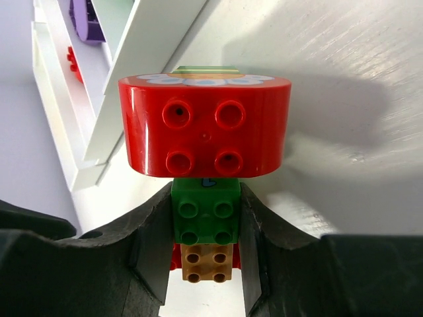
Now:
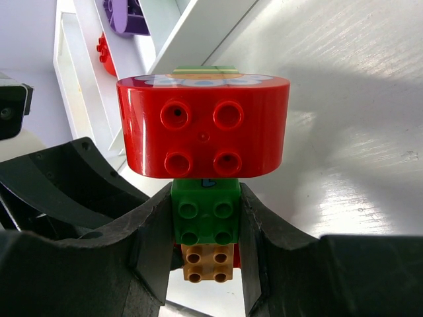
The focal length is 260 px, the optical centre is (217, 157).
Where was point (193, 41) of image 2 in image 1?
[148, 47]
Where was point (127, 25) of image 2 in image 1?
[88, 32]
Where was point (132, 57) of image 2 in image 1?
[102, 65]
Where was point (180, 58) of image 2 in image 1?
[138, 64]
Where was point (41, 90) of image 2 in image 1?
[23, 101]
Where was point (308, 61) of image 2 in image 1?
[258, 62]
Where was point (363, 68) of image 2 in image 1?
[308, 68]
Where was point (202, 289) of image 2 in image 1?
[180, 300]
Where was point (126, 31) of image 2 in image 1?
[88, 38]
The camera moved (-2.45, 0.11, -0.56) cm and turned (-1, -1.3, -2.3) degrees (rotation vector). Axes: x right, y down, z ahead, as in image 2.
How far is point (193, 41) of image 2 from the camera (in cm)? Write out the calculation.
In image 1: (148, 47)
Lens distortion: small
With the camera's turn undone = (148, 47) rotated by (1, 1.3, 2.3) degrees = (158, 40)
Shift in x = 158 − 193 = -35 px
Pixels from centre = 158 − 217 = -59 px
Depth = (focal length × move right − pixels from centre × move ahead) / shift = (260 × (-2.45) − (-59) × (-0.56)) / (-35) = (-637 − 33.04) / (-35) = -670.04 / (-35) = 19.1 cm
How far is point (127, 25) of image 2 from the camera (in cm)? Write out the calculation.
In image 1: (88, 32)
Lens distortion: small
With the camera's turn undone = (88, 32) rotated by (1, 1.3, 2.3) degrees = (99, 23)
Shift in x = 99 − 127 = -28 px
Pixels from centre = 99 − 217 = -118 px
Depth = (focal length × move right − pixels from centre × move ahead) / shift = (260 × (-2.45) − (-118) × (-0.56)) / (-28) = (-637 − 66.08) / (-28) = -703.08 / (-28) = 25.1 cm
